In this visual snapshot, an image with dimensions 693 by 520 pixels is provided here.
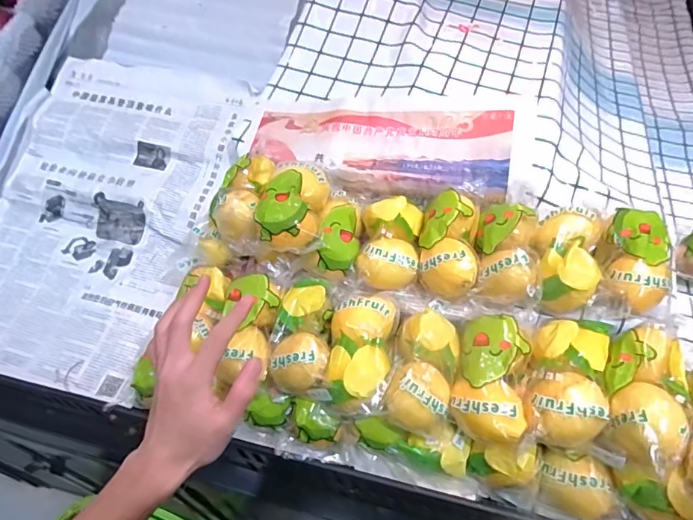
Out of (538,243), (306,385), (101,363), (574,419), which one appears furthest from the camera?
(101,363)

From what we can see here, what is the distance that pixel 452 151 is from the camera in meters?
0.611

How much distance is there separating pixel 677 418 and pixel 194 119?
2.377ft

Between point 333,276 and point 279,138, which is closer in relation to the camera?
point 333,276

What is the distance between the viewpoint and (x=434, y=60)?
0.675 metres

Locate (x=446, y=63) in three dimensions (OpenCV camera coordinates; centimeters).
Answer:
(14.4, -28.2, 67.5)

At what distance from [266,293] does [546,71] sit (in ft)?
1.645

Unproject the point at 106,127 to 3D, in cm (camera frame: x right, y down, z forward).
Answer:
(-38.3, -21.2, 75.3)

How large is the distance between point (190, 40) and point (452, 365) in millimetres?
651

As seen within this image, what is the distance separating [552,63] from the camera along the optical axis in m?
0.685

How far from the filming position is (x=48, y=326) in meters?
0.678

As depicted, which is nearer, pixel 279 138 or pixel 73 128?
pixel 279 138

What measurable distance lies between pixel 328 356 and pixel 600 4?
98.9cm

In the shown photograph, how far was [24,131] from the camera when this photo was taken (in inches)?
30.33

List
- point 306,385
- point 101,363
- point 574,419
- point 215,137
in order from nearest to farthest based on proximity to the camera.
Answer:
point 574,419, point 306,385, point 101,363, point 215,137

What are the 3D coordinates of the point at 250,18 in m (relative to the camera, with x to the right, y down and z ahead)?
(-0.152, -0.383, 0.746)

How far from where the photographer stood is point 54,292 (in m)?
0.712

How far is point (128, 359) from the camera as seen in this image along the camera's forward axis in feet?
2.069

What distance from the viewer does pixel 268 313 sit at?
1.722 ft

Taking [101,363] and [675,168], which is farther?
[675,168]

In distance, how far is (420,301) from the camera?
1.814 feet

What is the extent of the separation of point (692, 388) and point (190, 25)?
0.840m

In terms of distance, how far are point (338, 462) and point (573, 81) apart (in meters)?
0.640
